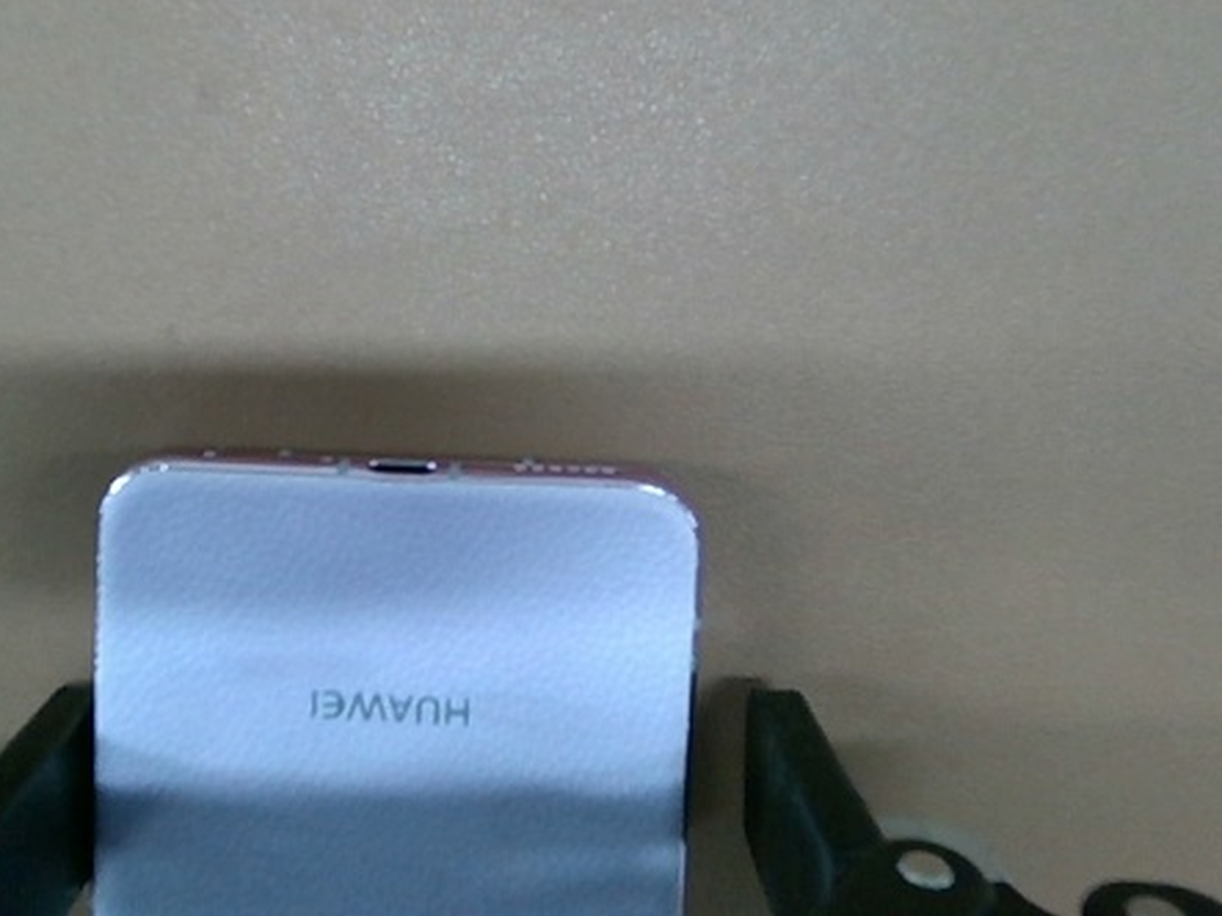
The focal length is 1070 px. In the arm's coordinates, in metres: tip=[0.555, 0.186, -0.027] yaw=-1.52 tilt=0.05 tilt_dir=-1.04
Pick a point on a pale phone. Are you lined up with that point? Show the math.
Pale phone: pixel (393, 727)
Where the gripper would land: (432, 714)
Error right in the image ≈ -0.004 m
Error up in the image ≈ 0.013 m
Image right, in the arm's axes = (cos(yaw), sin(yaw)) = (cos(-1.52), sin(-1.52)) = (0.051, -0.999)
Image up, in the arm's axes = (-sin(yaw), cos(yaw)) = (0.999, 0.051)
Move = error right * image right + error up * image up = -0.004 * (0.051, -0.999) + 0.013 * (0.999, 0.051) = (0.013, 0.005) m
Target = tip + move = (0.555, 0.186) + (0.013, 0.005) = (0.568, 0.191) m
Length of the move = sqrt(0.013^2 + 0.005^2) = 0.014 m
Lined up (within 0.02 m)? 0.014 < 0.02, so yes
